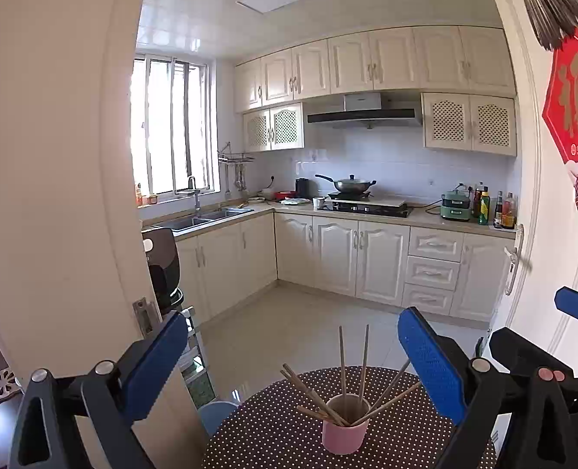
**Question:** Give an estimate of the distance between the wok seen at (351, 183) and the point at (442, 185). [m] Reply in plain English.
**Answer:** 0.79 m

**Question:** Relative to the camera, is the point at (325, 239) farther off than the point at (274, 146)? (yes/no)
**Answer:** No

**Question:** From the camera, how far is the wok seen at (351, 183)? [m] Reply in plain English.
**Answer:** Depth: 2.14 m.

